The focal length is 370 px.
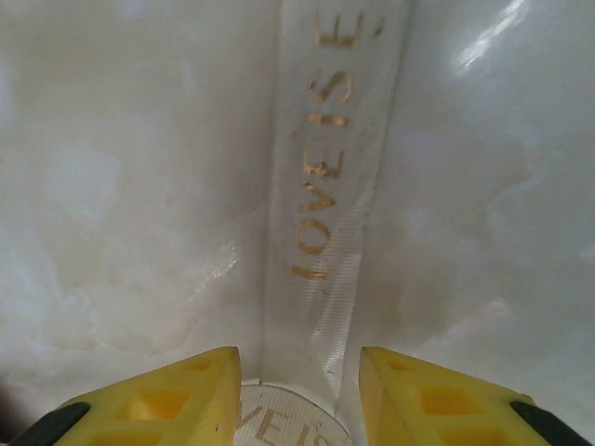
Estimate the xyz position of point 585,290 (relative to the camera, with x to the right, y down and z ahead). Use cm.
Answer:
(6.8, 1.5, 8.5)

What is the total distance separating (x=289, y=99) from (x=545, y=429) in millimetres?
76

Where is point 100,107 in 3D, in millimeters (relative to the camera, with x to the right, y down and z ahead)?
(-48, -29, 89)

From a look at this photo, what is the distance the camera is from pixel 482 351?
0.318 ft

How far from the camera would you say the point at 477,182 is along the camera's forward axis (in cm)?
8.0

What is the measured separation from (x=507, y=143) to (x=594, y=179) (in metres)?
0.02

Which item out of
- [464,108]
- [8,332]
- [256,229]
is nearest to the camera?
[464,108]

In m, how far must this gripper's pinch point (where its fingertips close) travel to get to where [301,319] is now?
0.01

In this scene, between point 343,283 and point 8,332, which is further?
point 8,332

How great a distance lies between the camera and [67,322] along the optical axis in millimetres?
123

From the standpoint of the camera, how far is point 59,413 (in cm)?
6.1

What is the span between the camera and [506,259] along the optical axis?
0.09m

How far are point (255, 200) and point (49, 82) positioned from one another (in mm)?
58

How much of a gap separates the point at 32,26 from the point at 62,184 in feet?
0.13

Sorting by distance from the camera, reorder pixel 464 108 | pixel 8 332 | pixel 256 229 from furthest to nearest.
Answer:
pixel 8 332 → pixel 256 229 → pixel 464 108

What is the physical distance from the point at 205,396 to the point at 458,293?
64mm

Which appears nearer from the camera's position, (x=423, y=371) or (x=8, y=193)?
(x=423, y=371)

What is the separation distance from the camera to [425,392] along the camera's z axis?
0.07m

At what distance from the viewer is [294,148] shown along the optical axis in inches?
3.32

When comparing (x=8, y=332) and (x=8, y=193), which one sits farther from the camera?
(x=8, y=332)

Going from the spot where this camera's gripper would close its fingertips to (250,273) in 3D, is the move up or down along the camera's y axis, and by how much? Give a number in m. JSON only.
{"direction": "up", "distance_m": 0.022}

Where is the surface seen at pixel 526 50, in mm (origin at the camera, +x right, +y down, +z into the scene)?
(43, -33, 68)

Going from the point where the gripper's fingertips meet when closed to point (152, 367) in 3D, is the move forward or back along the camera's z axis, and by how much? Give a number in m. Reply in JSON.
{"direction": "forward", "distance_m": 0.031}

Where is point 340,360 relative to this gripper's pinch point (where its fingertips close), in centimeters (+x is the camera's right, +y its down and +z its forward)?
(1.2, 0.4, 1.4)

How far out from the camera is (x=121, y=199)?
0.324ft

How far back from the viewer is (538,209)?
0.261ft

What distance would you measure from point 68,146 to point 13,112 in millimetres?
16
